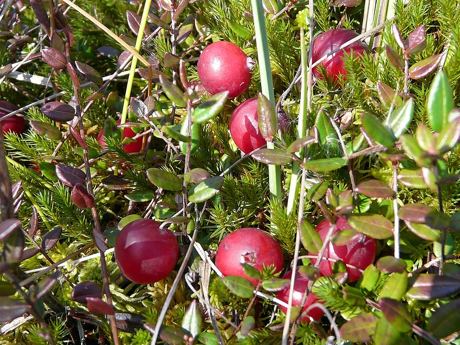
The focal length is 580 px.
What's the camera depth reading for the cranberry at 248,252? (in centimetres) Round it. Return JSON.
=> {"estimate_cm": 12}
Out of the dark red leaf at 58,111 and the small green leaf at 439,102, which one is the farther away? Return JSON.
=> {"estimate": "dark red leaf"}
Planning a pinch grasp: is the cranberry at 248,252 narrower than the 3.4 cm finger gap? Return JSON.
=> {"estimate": true}
